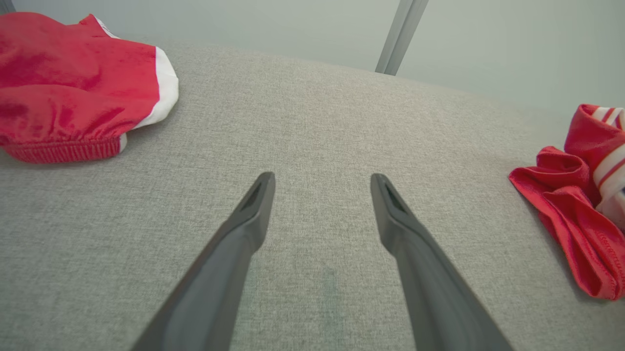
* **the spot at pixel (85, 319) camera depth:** 11 centimetres
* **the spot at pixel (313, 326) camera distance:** 13 centimetres
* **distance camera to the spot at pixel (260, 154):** 20 centimetres
